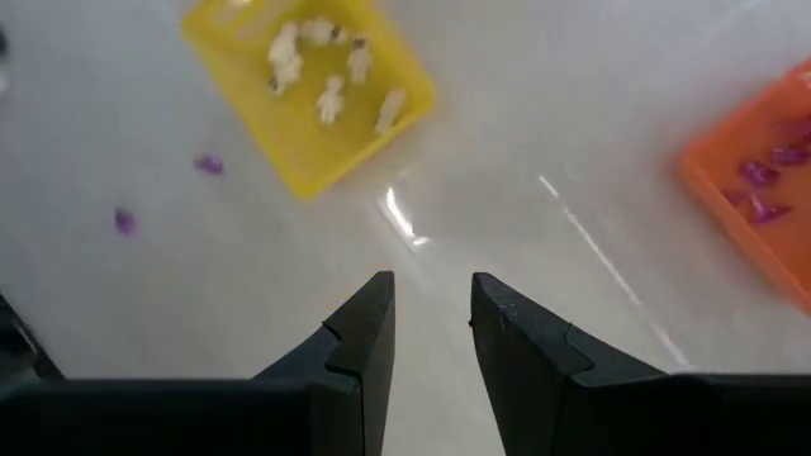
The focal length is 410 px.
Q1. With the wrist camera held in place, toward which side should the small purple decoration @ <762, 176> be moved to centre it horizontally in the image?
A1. left

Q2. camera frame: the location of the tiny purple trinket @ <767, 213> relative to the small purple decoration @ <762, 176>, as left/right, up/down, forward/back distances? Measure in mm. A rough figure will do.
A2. right by 5 millimetres, then down by 24 millimetres, then forward by 2 millimetres

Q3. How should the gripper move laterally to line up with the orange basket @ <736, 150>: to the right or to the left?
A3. right

